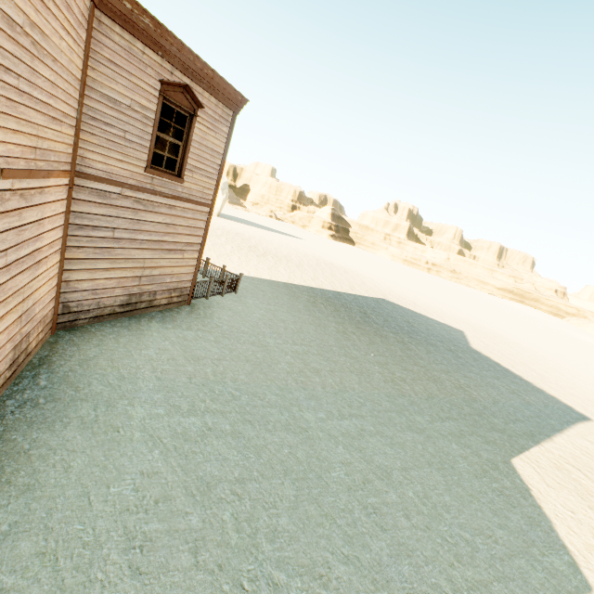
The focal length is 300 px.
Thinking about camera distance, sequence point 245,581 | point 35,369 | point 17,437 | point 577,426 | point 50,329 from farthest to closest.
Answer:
point 577,426
point 50,329
point 35,369
point 17,437
point 245,581

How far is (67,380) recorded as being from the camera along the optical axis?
5750 millimetres

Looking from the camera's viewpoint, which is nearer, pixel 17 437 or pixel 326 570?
pixel 326 570

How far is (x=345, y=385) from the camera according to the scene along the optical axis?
9.14 m

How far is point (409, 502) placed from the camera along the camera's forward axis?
224 inches

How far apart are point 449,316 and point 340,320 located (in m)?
18.0

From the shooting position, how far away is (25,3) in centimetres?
346

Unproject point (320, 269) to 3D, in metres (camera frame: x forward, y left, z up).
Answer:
(29.34, -2.34, 2.71)

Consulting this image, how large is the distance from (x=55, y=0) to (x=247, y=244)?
82.4 ft

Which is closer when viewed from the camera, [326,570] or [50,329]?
[326,570]

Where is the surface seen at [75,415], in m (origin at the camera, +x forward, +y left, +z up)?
(5.10, 3.80, -2.03)

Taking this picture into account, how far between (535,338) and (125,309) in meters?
40.3

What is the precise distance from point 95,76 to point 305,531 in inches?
351

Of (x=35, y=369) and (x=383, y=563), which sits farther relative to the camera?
(x=35, y=369)

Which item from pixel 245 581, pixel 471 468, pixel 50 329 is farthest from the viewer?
pixel 471 468

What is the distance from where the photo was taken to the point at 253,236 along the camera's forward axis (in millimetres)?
37156

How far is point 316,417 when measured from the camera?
7.21 meters

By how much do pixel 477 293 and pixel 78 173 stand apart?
87.5m

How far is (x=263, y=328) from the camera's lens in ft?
36.8

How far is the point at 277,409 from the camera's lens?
6.99 meters

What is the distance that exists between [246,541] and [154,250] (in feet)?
24.3

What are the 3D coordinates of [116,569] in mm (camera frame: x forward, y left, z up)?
(3400, 2067, -3119)

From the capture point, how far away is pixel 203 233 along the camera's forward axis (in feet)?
33.4
